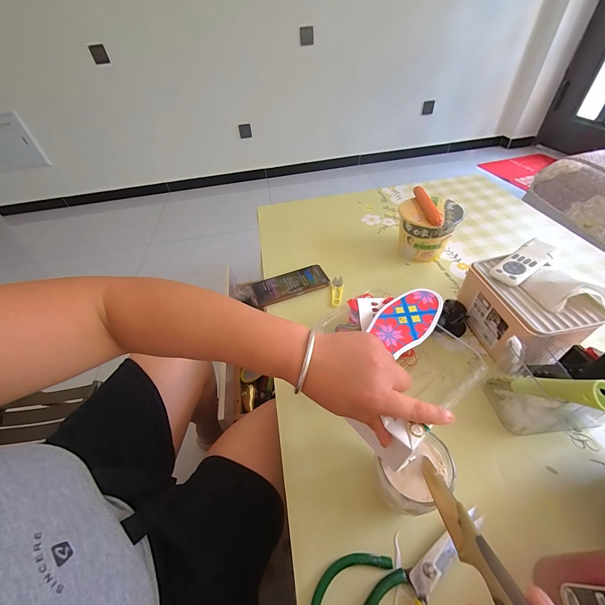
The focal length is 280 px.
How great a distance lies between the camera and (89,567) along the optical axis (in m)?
0.237

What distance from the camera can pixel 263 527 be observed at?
395 mm

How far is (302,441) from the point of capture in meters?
0.398

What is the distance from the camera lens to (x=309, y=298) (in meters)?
0.600

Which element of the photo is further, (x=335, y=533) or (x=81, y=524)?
(x=335, y=533)

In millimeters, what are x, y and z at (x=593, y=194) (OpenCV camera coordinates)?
(1042, -385, 1004)

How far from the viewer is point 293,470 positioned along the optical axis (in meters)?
0.380

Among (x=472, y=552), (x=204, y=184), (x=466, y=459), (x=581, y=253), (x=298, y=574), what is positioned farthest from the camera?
(x=204, y=184)

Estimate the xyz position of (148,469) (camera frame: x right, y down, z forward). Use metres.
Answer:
(-0.251, 0.272, 0.457)

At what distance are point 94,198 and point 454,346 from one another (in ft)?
8.566

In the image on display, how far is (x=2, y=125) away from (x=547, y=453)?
2.744 meters

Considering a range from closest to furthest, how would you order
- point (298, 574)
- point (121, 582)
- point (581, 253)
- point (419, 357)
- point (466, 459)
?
point (121, 582)
point (298, 574)
point (466, 459)
point (419, 357)
point (581, 253)

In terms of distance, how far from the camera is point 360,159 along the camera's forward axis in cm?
240.2

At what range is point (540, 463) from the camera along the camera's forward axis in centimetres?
36.2

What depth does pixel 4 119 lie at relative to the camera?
5.449ft

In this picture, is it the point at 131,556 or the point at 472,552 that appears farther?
the point at 131,556

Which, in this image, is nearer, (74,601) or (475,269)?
(74,601)

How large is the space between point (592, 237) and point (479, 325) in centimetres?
92.1

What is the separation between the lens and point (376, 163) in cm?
246.5

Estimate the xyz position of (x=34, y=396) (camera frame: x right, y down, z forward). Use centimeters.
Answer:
(-69.5, 24.5, 72.9)

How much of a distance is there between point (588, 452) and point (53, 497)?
0.604 metres

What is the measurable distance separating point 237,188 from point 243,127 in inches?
17.04

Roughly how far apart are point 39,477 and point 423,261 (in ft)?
2.313
